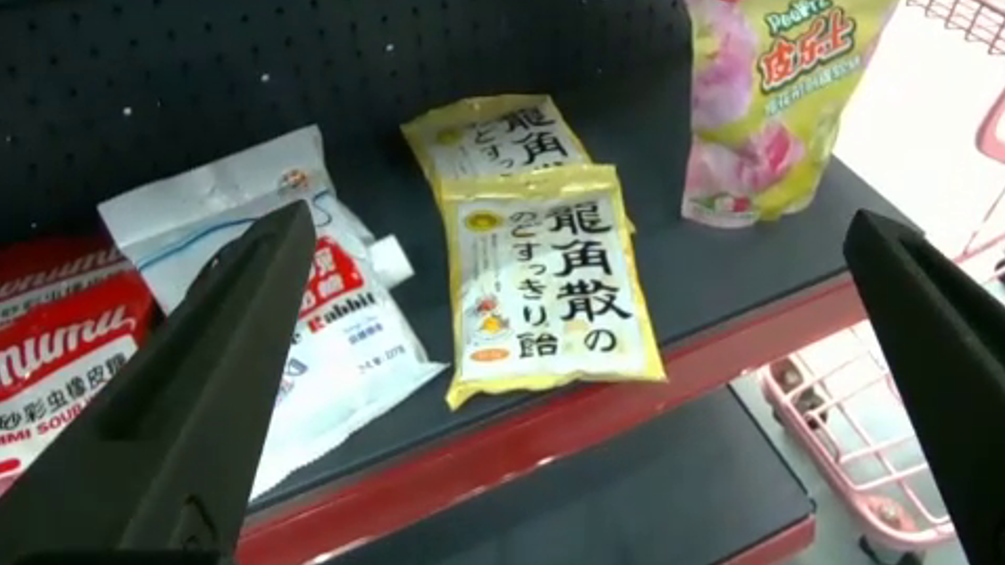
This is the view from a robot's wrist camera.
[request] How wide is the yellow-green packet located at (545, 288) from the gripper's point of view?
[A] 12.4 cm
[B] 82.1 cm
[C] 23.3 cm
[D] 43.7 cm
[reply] A
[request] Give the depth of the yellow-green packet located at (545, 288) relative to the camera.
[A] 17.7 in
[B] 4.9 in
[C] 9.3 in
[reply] A
